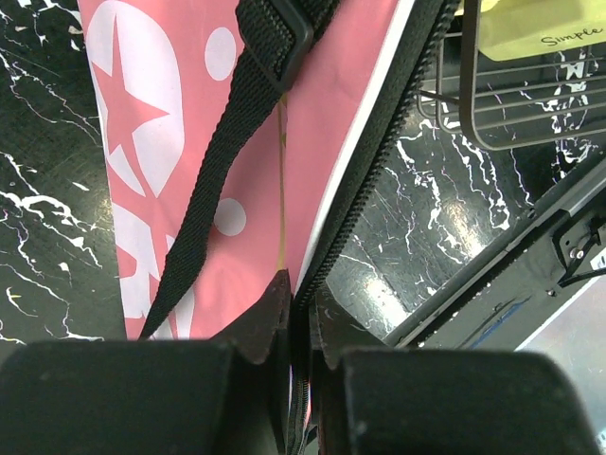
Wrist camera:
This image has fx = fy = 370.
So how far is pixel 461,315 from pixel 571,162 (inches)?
7.9 in.
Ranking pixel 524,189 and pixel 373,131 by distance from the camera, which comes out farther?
Pixel 524,189.
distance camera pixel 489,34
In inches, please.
10.3 in.
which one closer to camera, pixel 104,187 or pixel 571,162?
Pixel 104,187.
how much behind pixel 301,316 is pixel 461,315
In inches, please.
11.9 in.
